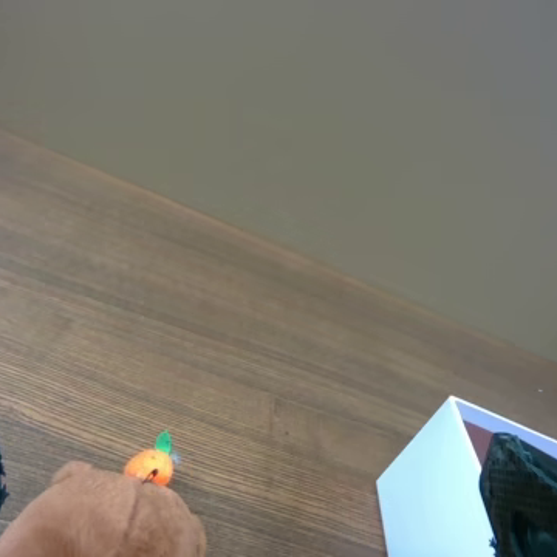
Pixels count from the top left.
Find how much the brown plush is above or below the end effector axis, per the wrist camera. Report lengths in inches.
3.1 down
Give the lateral move that would center the gripper on the brown plush. Report lengths in inches.
1.9 to the left
How much more forward travel do the fingers need to be level with the brown plush (inches)?
1.9
